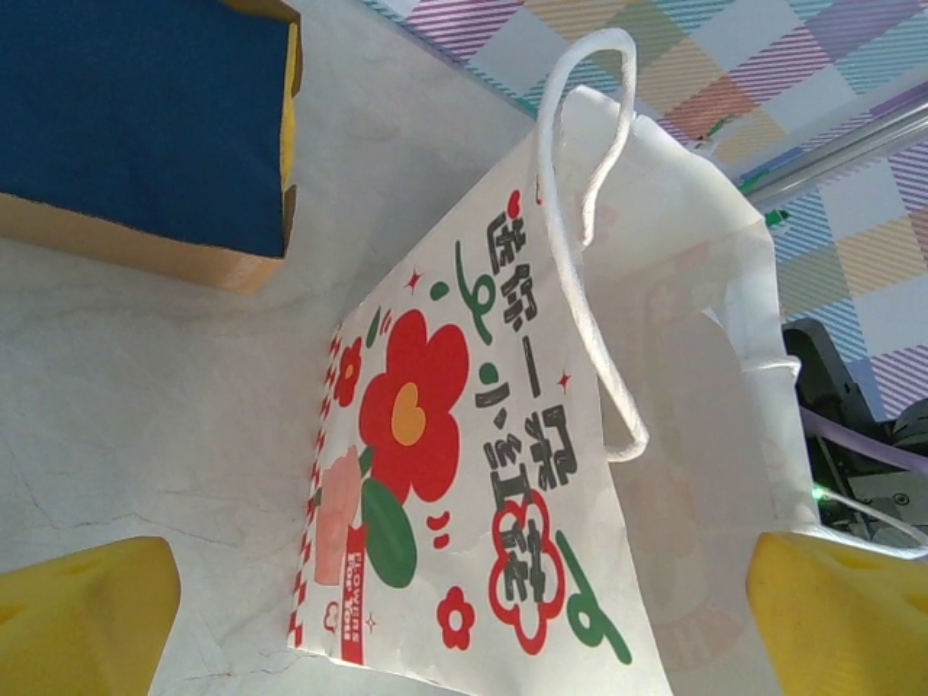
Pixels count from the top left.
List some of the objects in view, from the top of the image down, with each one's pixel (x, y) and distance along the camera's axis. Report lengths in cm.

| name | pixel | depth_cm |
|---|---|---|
| checkered cloth | [792, 77] | 69.6 |
| metal pole | [901, 119] | 74.7 |
| white floral paper bag | [467, 531] | 21.5 |

